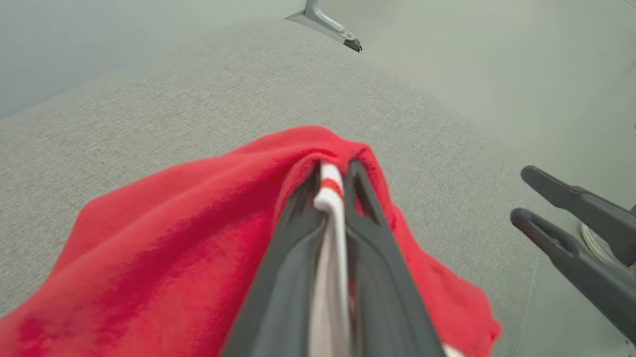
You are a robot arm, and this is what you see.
Is it the spot at pixel <82, 120> or the spot at pixel <487, 18> that's closer to the camera?
The spot at pixel <82, 120>
Is the spot at pixel <504, 155> in excess of 79 centimetres from the lens?
No
Depth reading at the spot at pixel <490, 220>?
37.6 centimetres
So is the spot at pixel <611, 228> further from the camera than 40 centimetres, would you say?
No
